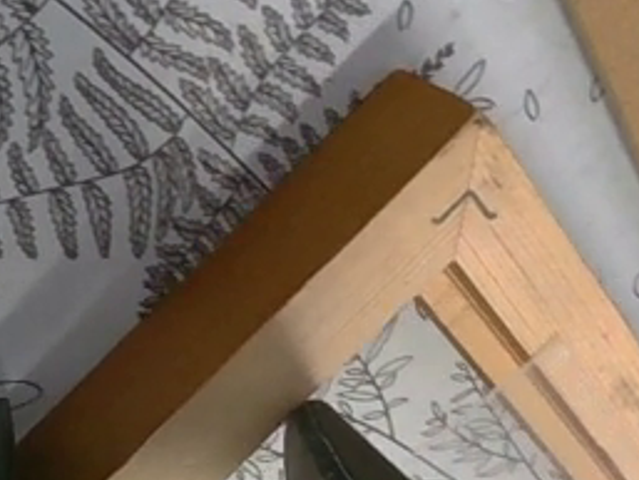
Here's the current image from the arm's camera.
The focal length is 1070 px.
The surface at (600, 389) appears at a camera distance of 18.9 cm.
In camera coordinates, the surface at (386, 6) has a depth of 14.9 cm.
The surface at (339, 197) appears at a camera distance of 14.2 cm.
